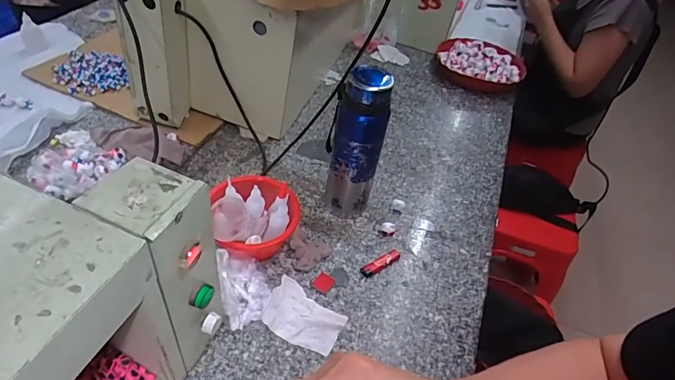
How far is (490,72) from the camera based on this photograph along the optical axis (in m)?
1.14

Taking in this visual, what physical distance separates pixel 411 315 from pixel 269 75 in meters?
0.51

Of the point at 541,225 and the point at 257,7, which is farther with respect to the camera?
the point at 541,225

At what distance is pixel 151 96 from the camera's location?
82.3cm

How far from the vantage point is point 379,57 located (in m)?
1.23

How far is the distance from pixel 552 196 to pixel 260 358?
3.284 feet

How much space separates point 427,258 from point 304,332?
254 millimetres

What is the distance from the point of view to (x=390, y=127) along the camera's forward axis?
1.00 metres

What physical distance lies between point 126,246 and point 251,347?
12.07 inches

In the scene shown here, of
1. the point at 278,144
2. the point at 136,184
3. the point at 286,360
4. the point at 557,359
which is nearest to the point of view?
the point at 557,359

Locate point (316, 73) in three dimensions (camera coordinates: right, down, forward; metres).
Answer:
(-0.057, -0.309, 1.147)

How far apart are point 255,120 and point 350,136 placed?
0.31 metres

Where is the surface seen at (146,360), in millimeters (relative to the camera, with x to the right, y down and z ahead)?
(-239, 214, 540)

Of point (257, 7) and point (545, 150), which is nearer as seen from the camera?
point (257, 7)

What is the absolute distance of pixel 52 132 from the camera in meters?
0.84

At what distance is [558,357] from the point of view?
338 millimetres

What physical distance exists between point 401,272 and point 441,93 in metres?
0.59

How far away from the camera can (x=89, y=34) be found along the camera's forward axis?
1.13 m

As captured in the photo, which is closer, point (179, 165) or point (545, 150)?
point (179, 165)

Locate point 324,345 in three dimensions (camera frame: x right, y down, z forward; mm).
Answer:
(-18, 222, 616)

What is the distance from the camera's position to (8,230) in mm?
346

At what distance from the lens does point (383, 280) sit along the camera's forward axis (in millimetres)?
707

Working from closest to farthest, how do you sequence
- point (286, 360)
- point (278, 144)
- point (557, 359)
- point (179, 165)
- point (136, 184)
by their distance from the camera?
point (557, 359), point (136, 184), point (286, 360), point (179, 165), point (278, 144)
